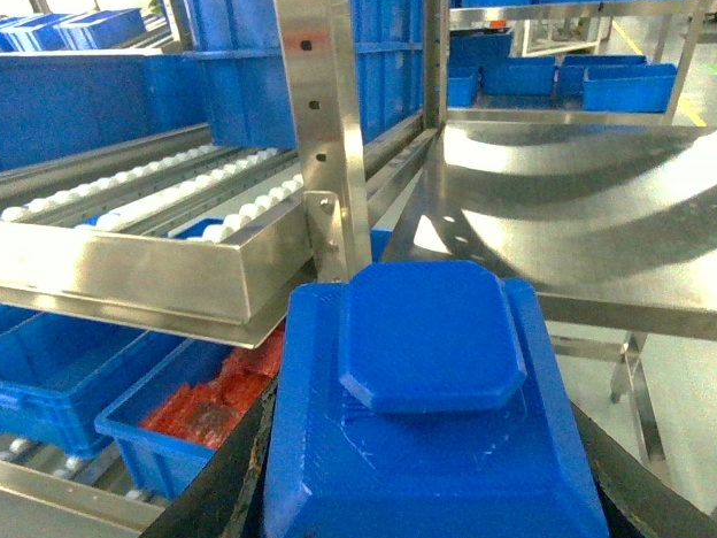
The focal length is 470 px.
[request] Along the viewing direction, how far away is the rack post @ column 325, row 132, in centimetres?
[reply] 44.3 centimeters
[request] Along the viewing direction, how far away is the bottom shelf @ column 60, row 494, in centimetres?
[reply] 85.6 centimeters
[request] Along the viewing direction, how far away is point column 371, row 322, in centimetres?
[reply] 6.7 centimeters
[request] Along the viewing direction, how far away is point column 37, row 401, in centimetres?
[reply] 84.0 centimeters
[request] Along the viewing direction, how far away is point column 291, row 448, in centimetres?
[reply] 6.3 centimeters
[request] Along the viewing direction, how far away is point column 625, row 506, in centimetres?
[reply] 6.0 centimeters
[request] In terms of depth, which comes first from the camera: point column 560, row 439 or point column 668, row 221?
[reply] Point column 560, row 439
